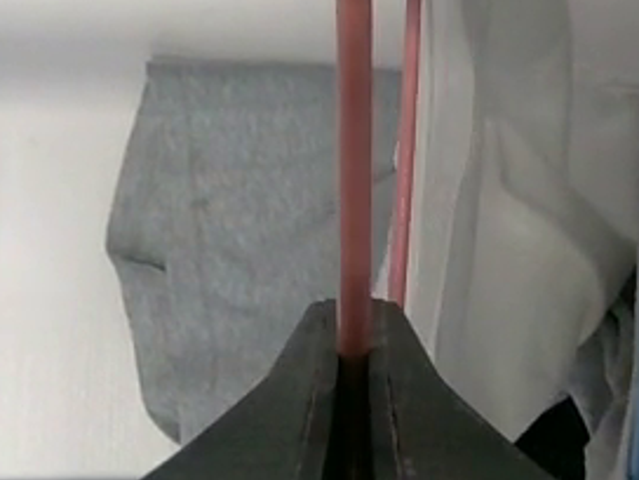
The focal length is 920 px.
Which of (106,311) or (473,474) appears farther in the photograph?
(106,311)

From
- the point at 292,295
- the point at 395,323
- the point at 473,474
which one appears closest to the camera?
the point at 473,474

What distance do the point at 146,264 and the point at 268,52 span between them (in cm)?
14.1

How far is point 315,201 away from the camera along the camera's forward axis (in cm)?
51.8

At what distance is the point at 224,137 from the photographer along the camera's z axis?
1.746ft

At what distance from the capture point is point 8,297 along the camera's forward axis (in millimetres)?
544

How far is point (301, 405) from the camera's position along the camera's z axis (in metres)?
0.101

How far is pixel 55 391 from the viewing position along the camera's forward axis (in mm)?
533

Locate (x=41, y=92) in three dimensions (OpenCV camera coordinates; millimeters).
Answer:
(-167, -89, 556)

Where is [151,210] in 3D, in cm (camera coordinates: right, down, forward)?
(-9.7, -1.7, 53.4)

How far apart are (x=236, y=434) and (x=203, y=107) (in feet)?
1.503

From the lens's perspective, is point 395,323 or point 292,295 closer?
point 395,323

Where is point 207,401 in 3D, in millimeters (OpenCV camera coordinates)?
(-61, 89, 513)

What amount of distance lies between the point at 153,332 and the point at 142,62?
160 mm

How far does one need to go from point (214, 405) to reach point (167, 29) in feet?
0.728

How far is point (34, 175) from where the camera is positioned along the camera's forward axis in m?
0.551

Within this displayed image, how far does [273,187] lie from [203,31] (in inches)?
4.10

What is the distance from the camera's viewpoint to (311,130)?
524 millimetres

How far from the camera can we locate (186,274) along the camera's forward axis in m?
0.524

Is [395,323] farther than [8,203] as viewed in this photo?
No

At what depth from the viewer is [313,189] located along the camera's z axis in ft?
1.704

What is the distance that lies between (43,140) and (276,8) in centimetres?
15.9

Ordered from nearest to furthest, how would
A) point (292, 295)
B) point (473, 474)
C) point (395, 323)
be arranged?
point (473, 474), point (395, 323), point (292, 295)
